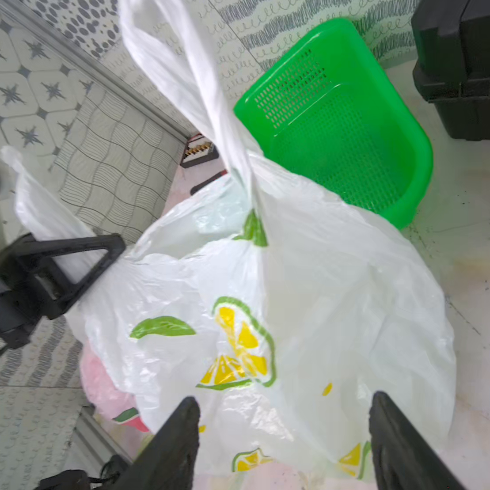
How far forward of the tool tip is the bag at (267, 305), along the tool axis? 0.073 metres.
